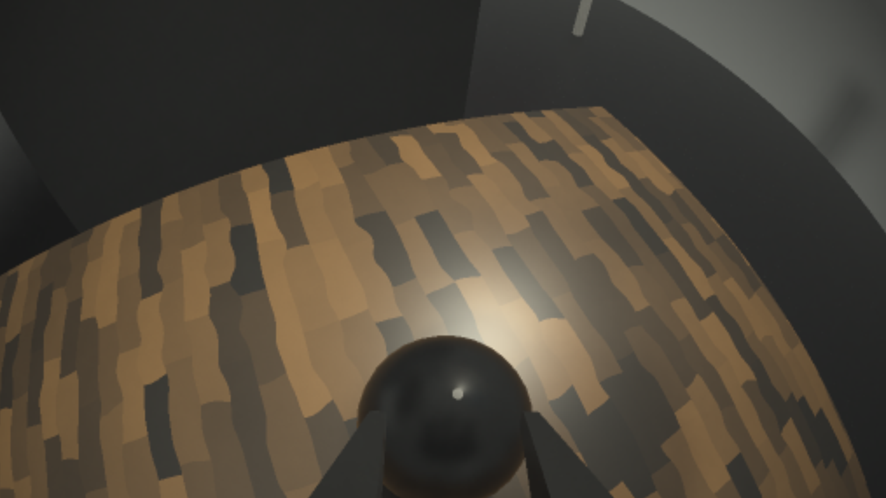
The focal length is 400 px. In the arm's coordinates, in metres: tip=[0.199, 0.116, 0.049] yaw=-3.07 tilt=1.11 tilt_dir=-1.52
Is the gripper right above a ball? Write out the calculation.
Ball: at (448, 420)
Spot straight below the gripper: (443, 439)
Error right in the image ≈ 0.001 m
Error up in the image ≈ 0.006 m
Image right, in the arm's axes = (cos(yaw), sin(yaw)) = (cos(-3.07), sin(-3.07)) = (-0.997, -0.072)
Image up, in the arm's axes = (-sin(yaw), cos(yaw)) = (0.072, -0.997)
Move = error right × image right + error up × image up = 0.001 × (-0.997, -0.072) + 0.006 × (0.072, -0.997) = (-0.001, -0.006) m
New position = tip + move = (0.199, 0.116) + (-0.001, -0.006) = (0.198, 0.110) m
Distance to move = √((-0.001)² + (-0.006)²) = 0.006 m
Lined up (within 0.02 m)? 0.006 < 0.02, so yes
